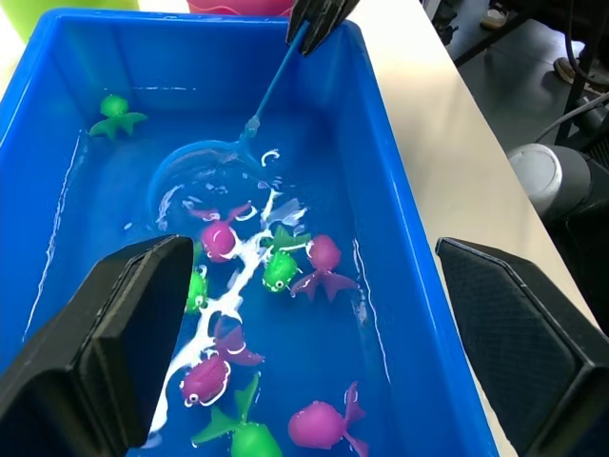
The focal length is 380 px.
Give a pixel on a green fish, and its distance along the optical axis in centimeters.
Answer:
[279,268], 19.2 centimeters

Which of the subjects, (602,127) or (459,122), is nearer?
(459,122)

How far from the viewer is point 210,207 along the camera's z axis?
221 millimetres

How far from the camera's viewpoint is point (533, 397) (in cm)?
6.5

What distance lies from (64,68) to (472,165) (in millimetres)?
287

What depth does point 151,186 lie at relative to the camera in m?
0.220

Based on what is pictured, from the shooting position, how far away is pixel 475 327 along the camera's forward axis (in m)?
0.084

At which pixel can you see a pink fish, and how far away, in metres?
(221, 238), 0.198 metres

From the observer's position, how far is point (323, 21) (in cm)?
19.2

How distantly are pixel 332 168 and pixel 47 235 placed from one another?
0.544 feet

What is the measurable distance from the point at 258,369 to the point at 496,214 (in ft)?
0.652

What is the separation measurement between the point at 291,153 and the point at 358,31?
8.3 cm

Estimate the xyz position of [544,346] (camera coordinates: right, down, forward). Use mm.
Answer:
(41, 20, 62)

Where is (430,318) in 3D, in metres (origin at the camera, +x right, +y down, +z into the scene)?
(0.048, 0.033, 0.139)

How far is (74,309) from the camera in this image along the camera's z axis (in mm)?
60

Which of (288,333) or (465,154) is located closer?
(288,333)

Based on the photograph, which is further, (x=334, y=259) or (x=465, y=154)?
(x=465, y=154)

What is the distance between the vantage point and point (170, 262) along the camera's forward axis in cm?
8.1

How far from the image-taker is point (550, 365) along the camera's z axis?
0.200ft
